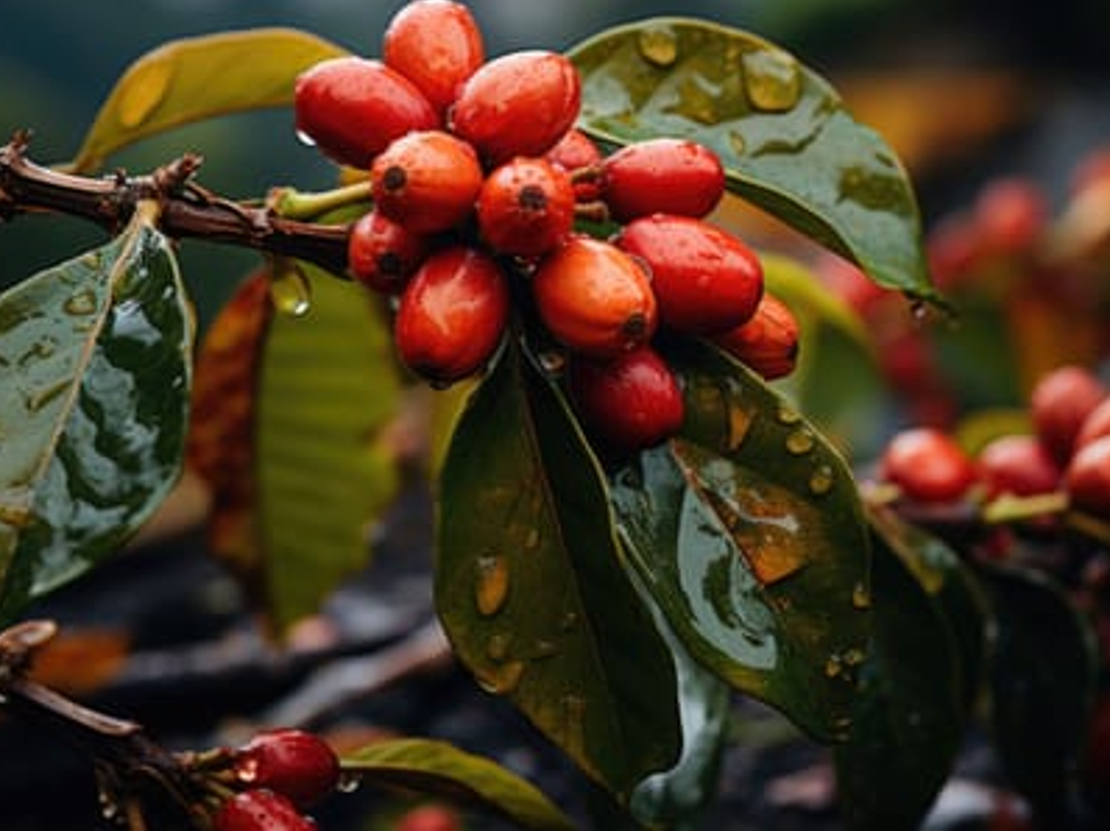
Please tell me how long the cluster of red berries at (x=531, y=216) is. 2.3 inches.
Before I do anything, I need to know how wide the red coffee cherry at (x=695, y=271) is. 0.5 inches.
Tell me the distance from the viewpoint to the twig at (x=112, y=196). 9.8 inches.
